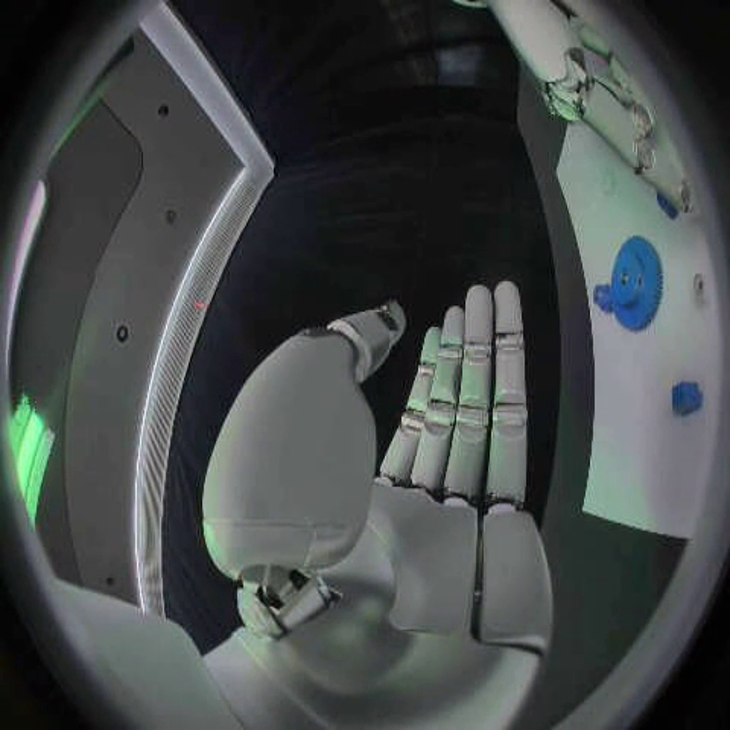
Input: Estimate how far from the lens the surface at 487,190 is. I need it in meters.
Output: 0.572 meters
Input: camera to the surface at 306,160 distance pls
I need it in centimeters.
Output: 112.4 centimeters
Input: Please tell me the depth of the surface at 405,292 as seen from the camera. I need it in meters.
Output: 0.607 meters
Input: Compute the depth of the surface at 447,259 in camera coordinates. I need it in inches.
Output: 22.8 inches
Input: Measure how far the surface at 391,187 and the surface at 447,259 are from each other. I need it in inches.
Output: 16.0 inches
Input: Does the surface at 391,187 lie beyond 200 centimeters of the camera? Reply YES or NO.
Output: NO
